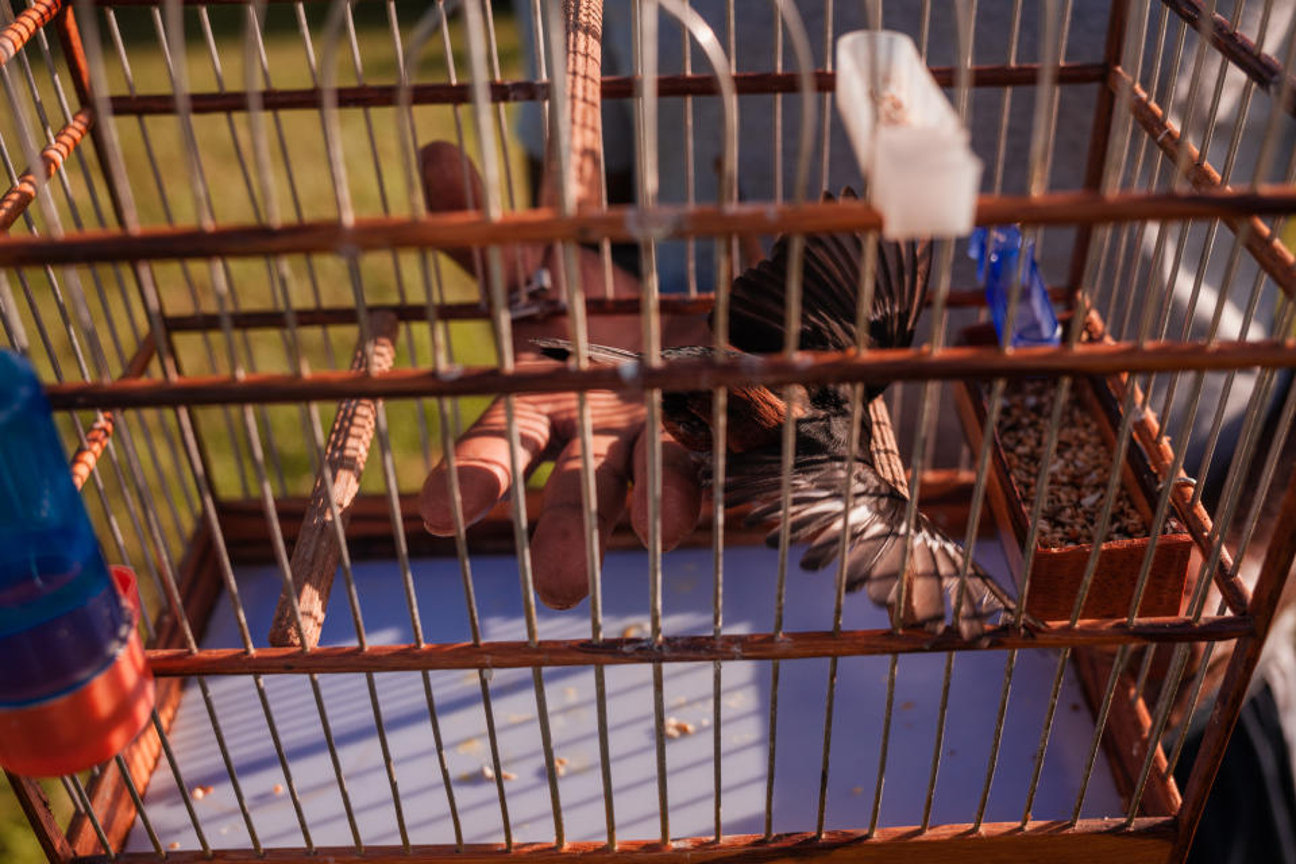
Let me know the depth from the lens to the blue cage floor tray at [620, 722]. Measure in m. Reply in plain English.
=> Along the camera's viewing axis, the blue cage floor tray at [620, 722] is 0.670 metres out.
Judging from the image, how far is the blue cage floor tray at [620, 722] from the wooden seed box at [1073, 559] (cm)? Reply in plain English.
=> The actual distance between the blue cage floor tray at [620, 722] and the wooden seed box at [1073, 559] is close to 19.3 centimetres.
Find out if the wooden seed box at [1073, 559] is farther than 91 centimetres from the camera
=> No.
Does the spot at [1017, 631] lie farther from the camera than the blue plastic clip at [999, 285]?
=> No.
